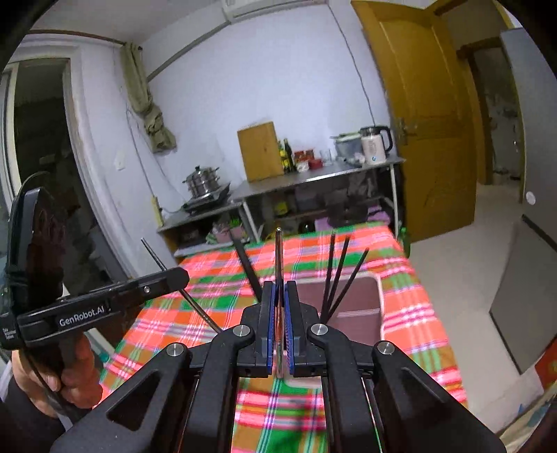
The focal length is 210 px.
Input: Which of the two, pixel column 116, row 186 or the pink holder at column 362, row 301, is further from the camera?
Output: As for pixel column 116, row 186 and the pink holder at column 362, row 301, the farther away is pixel column 116, row 186.
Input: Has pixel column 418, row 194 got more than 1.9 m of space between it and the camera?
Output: no
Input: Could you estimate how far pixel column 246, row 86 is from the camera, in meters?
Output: Relative to the camera, pixel column 246, row 86 sits at a depth of 1.41 m.
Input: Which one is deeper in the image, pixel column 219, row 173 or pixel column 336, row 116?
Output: Depth comparison of pixel column 336, row 116 and pixel column 219, row 173: the farther is pixel column 219, row 173.
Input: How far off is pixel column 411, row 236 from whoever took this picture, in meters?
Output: The camera sees pixel column 411, row 236 at a depth of 1.46 m.
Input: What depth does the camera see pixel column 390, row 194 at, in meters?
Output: From where the picture was taken, pixel column 390, row 194 is about 1.42 m away.
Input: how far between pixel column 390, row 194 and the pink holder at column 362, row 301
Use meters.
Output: A string stretched from pixel column 390, row 194 to the pink holder at column 362, row 301 would measure 1.42 m.
